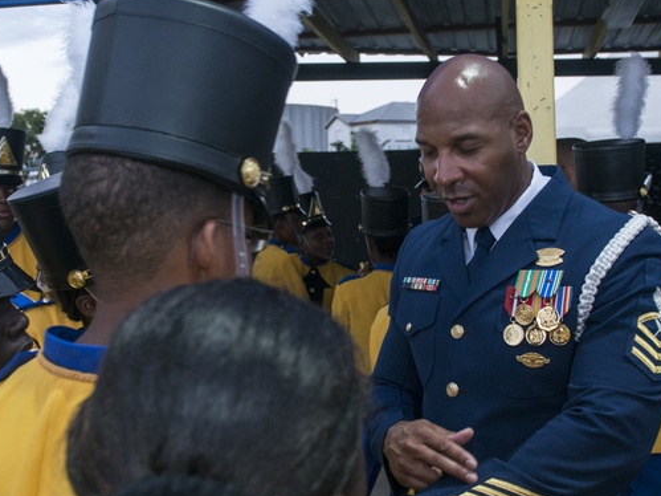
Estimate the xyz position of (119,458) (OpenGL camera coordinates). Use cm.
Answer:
(-23, -23, -102)

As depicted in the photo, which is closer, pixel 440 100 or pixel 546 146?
pixel 440 100

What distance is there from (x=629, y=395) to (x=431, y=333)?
25.8 inches

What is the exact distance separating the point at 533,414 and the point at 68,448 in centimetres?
162

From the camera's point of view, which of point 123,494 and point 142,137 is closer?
point 123,494

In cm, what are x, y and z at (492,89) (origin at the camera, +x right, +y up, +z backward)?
(49, 47, -272)

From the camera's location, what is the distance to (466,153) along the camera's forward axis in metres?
2.70

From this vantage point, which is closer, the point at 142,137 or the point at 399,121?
the point at 142,137

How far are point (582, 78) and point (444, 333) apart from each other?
22.7ft

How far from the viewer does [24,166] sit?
6961mm

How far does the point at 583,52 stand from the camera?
821 cm

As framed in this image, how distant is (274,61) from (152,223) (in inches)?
19.3

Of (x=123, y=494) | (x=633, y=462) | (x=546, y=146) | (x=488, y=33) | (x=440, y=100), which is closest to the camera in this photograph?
(x=123, y=494)

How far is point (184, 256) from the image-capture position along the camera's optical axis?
1790 mm

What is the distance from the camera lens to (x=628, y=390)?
2.30 m

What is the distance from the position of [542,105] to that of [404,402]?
179 cm

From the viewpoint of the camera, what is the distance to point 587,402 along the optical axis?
2297 mm

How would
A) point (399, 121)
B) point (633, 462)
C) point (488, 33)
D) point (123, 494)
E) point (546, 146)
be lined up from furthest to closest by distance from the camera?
point (399, 121) > point (488, 33) > point (546, 146) > point (633, 462) > point (123, 494)

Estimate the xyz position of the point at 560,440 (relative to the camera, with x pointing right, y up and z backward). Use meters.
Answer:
(0.58, -0.48, -2.24)

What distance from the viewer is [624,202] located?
196 inches

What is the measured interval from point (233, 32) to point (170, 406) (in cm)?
117

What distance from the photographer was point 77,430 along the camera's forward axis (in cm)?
115

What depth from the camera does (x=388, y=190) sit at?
7.01 metres
